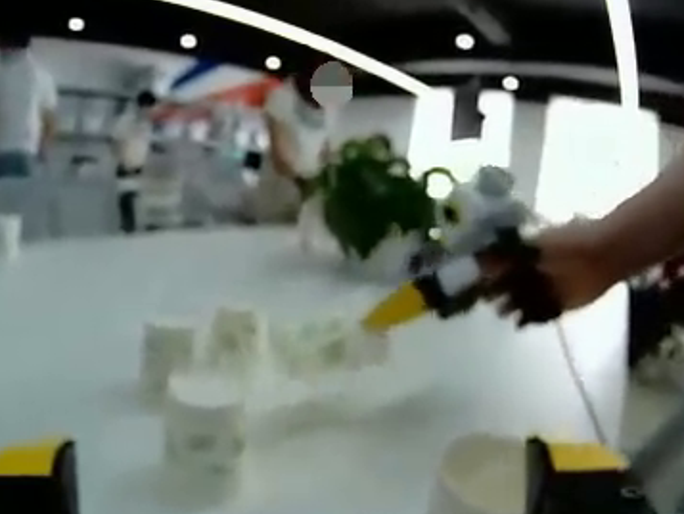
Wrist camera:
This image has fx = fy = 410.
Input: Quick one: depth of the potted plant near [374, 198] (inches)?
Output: Around 31.9 inches.
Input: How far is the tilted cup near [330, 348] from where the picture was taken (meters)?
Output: Around 0.326 meters.
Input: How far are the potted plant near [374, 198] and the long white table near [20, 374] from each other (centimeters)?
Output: Around 67.9 centimeters.
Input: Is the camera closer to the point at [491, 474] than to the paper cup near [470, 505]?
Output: No.
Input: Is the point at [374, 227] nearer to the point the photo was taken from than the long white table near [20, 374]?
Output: No.
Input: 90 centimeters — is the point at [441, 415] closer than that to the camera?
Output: Yes.
